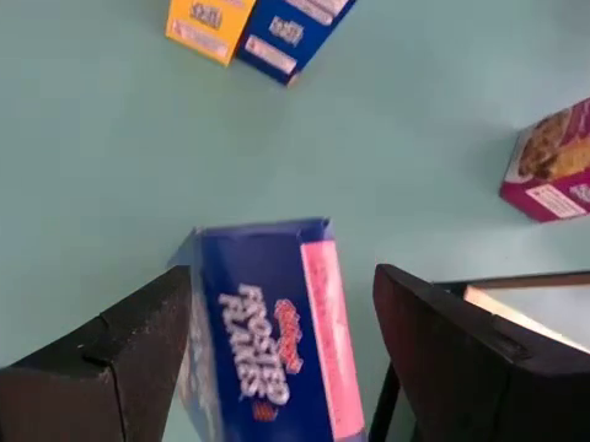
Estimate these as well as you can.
Operator: distance from camera to point (43, 89) (cm)?
Robot: 20.4cm.
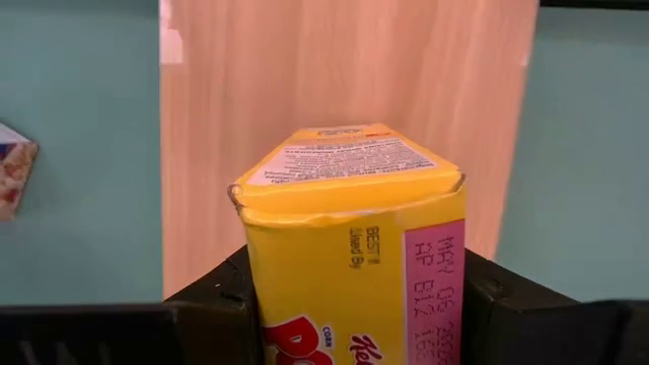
Operator: distance from camera to point (229, 46) (cm)?
Robot: 17.5cm.
